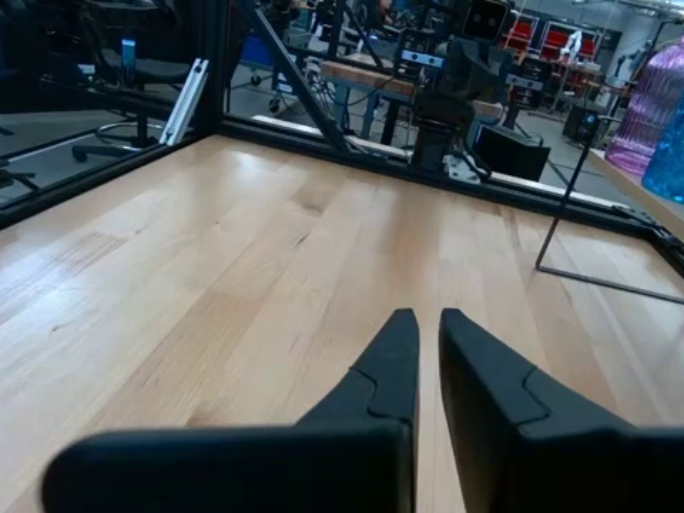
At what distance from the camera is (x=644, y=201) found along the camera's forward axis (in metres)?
0.33

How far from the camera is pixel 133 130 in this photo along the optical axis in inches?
31.66

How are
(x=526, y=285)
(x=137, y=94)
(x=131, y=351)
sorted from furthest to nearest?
1. (x=137, y=94)
2. (x=526, y=285)
3. (x=131, y=351)

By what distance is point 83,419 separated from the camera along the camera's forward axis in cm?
25.7

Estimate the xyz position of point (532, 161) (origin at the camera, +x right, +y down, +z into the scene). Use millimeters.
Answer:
(1239, -615, 2898)

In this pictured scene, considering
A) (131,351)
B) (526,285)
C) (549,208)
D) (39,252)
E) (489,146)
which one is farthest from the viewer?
(489,146)

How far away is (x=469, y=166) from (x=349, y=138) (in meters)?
0.20

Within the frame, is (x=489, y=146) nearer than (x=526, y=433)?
No

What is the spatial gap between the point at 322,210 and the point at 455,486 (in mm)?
378

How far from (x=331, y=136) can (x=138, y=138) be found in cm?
29.8

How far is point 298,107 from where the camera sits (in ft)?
3.00

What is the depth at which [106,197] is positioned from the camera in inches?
19.72

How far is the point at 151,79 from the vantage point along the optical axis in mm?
760

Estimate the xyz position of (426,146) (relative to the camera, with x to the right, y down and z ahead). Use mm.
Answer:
(135, -174, 718)

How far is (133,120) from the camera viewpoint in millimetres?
806

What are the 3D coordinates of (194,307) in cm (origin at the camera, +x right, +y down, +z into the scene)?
(-11.1, 3.9, 35.9)

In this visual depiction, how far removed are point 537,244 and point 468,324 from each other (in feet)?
1.83

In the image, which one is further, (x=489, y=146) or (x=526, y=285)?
(x=489, y=146)

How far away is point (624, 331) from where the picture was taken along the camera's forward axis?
0.43m

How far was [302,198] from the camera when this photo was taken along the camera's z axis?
592 mm

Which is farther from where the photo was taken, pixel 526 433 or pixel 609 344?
pixel 609 344

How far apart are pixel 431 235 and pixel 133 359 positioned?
0.36 meters

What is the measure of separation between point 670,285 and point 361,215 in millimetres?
403
